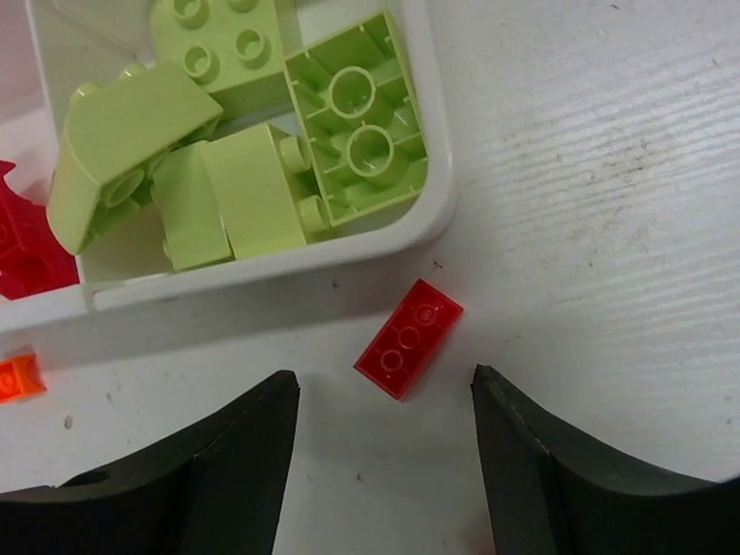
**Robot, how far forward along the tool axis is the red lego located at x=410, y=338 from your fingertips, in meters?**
0.006

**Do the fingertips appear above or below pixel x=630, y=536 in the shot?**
Above.

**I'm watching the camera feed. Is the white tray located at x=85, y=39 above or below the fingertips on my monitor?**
Above.

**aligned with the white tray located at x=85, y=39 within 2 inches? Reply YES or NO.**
NO.

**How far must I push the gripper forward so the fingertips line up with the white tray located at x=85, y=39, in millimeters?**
77

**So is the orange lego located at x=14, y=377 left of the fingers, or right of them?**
left

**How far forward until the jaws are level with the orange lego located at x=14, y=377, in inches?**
1.1

